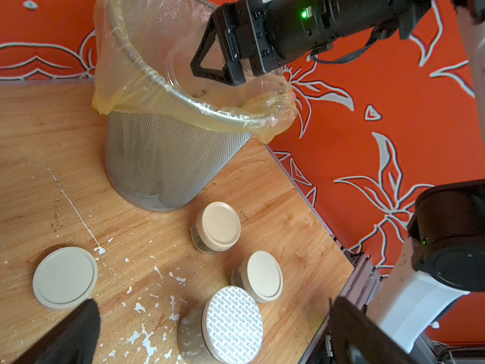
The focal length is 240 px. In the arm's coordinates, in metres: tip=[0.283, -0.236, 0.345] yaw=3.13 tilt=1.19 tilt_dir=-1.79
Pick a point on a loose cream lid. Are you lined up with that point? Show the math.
Loose cream lid: pixel (65, 276)
Where the gripper would land if lowered straight down: (107, 358)
Offset right in the image ≈ -0.082 m
Offset up in the image ≈ 0.087 m
Image right, in the arm's axes = (cos(yaw), sin(yaw)) = (cos(3.13), sin(3.13)) = (-1.000, 0.012)
Image up, in the arm's axes = (-sin(yaw), cos(yaw)) = (-0.012, -1.000)
Move = offset right × image right + offset up × image up = -0.082 × (-1.000, 0.012) + 0.087 × (-0.012, -1.000) = (0.081, -0.088) m
New position = tip + move = (0.283, -0.236) + (0.081, -0.088) = (0.364, -0.324) m
Distance to move = √(0.081² + (-0.088)²) = 0.120 m
Lined up (within 0.02 m)? 0.120 ≥ 0.02, so no
